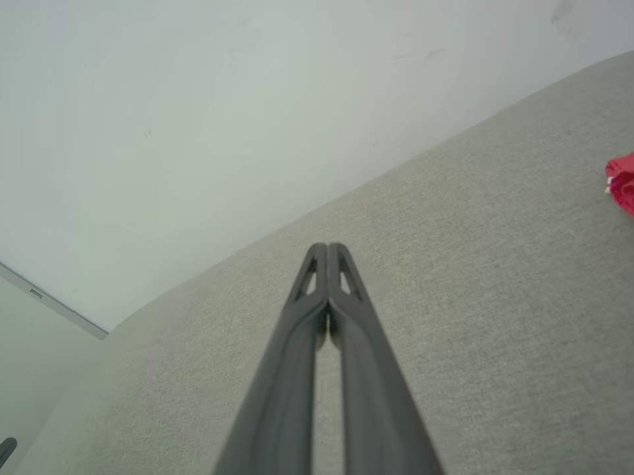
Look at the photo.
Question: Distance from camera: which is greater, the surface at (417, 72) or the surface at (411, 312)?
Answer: the surface at (417, 72)

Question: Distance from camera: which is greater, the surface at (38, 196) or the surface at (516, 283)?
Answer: the surface at (38, 196)

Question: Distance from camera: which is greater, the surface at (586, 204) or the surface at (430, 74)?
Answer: the surface at (430, 74)

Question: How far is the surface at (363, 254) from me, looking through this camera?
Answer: approximately 13.5 in

